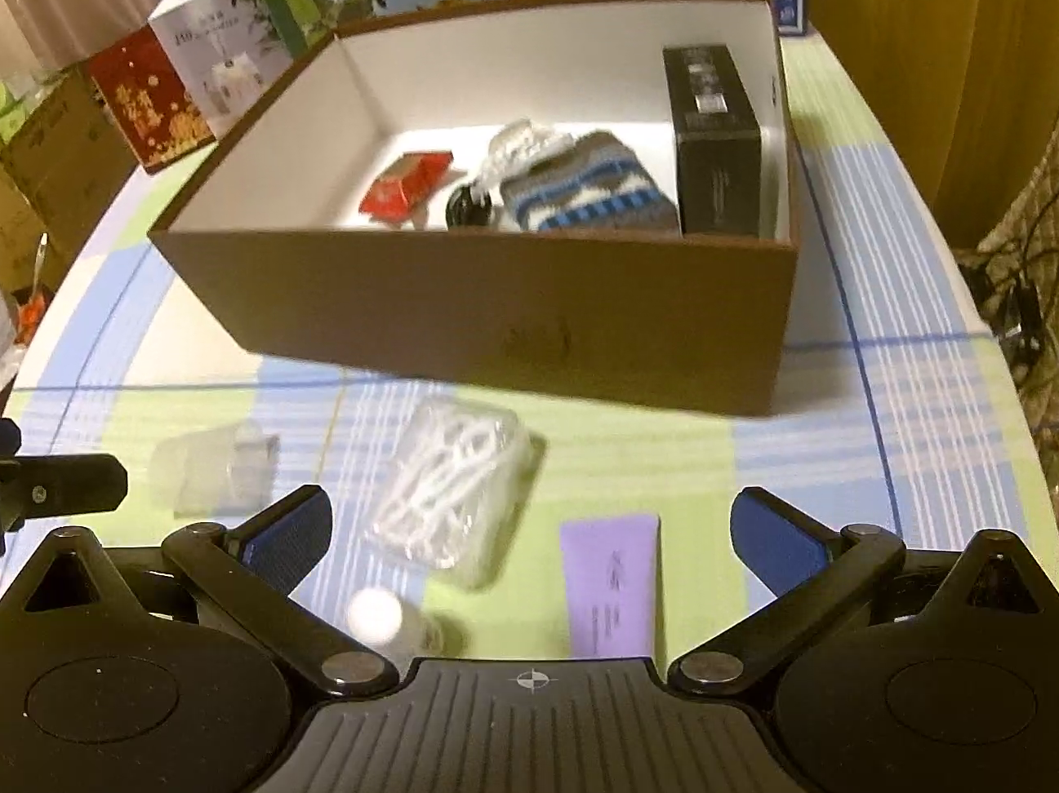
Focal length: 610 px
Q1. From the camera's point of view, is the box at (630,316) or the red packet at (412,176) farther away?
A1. the red packet

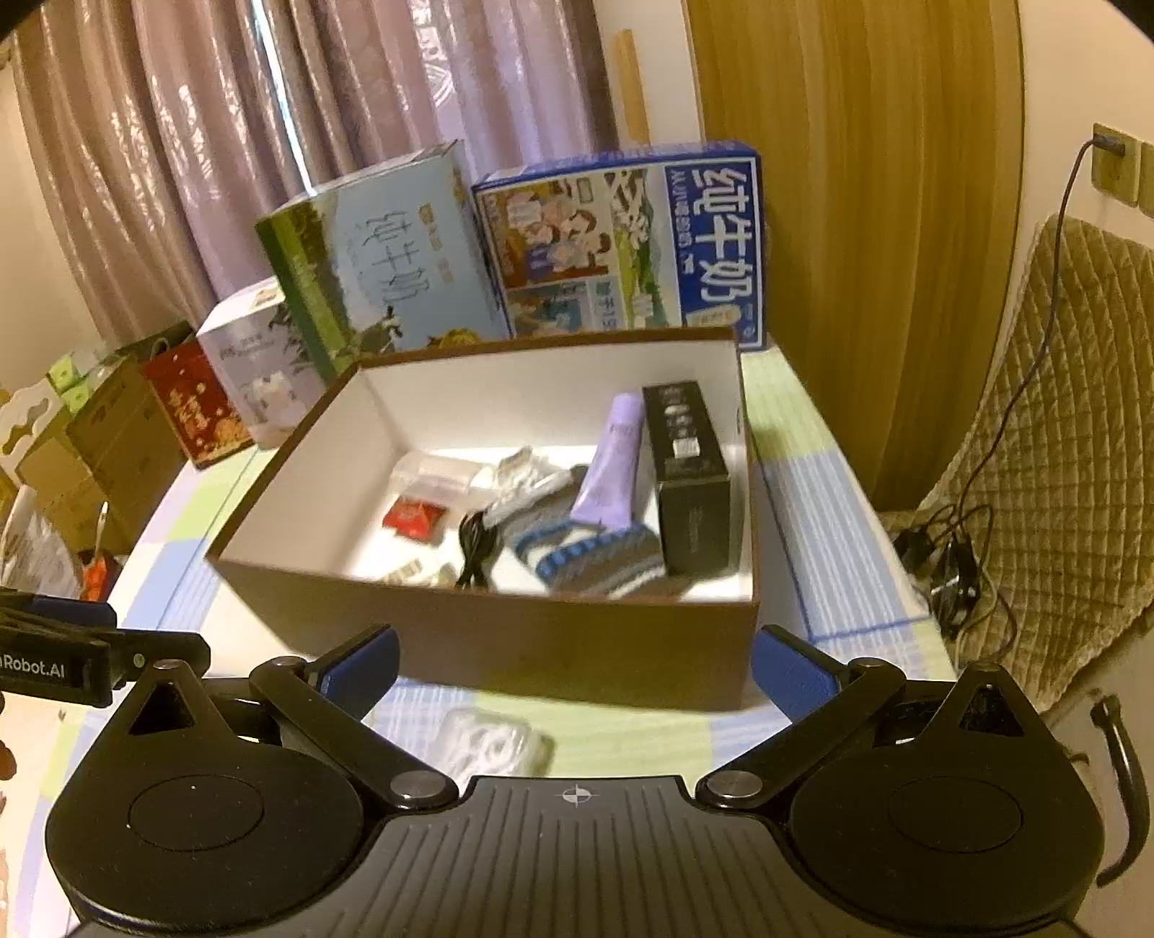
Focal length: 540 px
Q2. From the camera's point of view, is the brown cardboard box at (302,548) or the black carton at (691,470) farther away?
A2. the brown cardboard box

